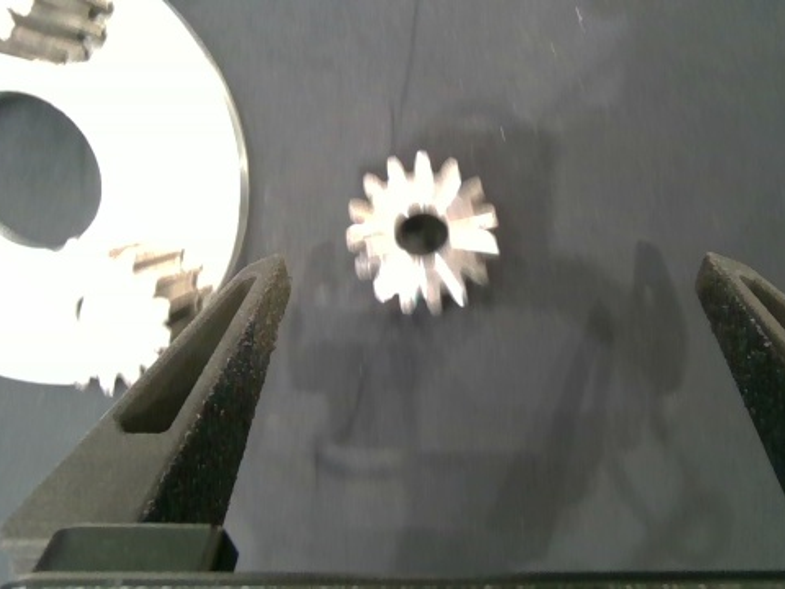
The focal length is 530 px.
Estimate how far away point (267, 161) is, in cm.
16.8
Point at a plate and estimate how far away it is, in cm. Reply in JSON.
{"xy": [143, 180], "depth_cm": 16.2}
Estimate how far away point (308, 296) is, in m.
0.178
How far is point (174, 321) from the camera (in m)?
0.153
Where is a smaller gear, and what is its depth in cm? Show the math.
Pixel: (422, 233)
Endpoints: (359, 254), (492, 209)
Size in the image = √((492 - 359)² + (254 - 209)²) = 140 px
True size ≈ 3.9 cm
Depth = focal length × true size / size in the image = 530 × 3.9 / 140 = 14.8 cm
